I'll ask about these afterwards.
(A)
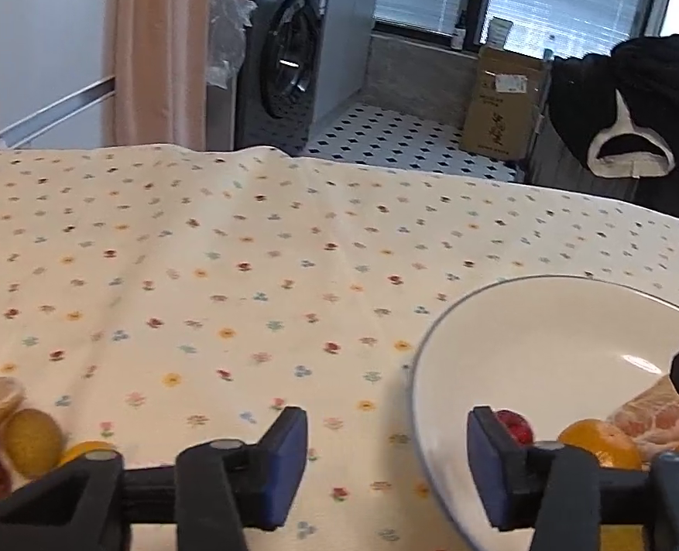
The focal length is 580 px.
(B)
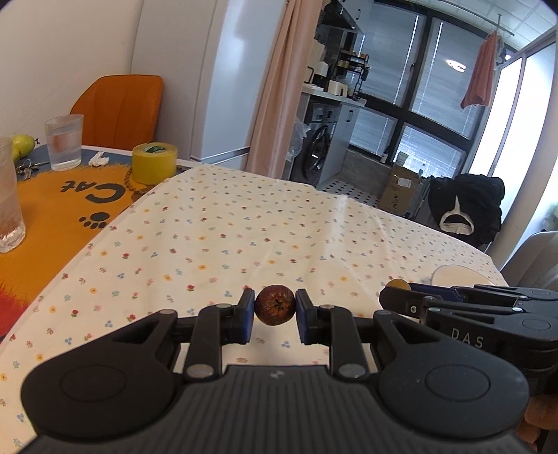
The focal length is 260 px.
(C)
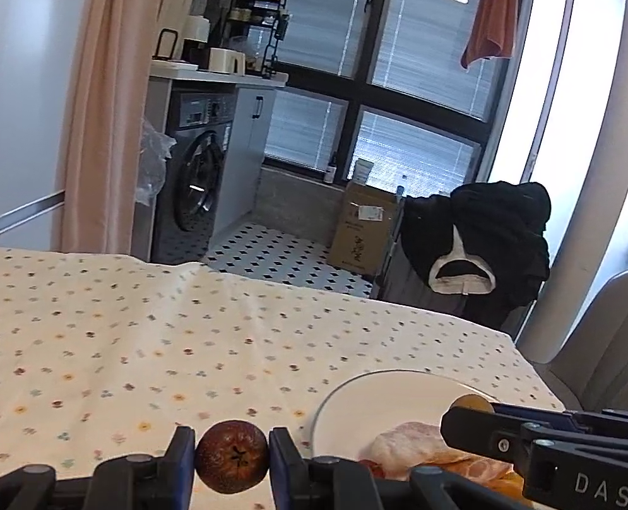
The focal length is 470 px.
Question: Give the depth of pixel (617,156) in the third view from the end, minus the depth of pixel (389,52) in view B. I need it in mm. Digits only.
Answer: -1031

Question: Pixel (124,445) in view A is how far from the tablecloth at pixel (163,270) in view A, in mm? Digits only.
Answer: 112

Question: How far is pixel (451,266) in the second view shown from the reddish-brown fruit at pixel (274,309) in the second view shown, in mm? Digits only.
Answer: 302

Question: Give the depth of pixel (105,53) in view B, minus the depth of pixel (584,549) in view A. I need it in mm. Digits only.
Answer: 663

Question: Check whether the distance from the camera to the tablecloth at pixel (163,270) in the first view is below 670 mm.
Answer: yes

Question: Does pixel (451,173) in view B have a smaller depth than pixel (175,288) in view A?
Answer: no

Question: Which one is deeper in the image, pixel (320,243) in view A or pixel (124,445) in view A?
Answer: pixel (320,243) in view A

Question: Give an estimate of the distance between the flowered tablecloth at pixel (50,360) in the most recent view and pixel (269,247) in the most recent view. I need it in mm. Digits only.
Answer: 2299

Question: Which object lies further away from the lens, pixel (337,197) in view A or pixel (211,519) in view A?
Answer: pixel (337,197) in view A

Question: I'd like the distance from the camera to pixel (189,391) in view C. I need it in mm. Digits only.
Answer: 319

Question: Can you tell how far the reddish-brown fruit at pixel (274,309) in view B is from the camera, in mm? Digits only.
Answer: 137

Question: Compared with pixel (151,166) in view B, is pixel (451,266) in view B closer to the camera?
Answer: yes

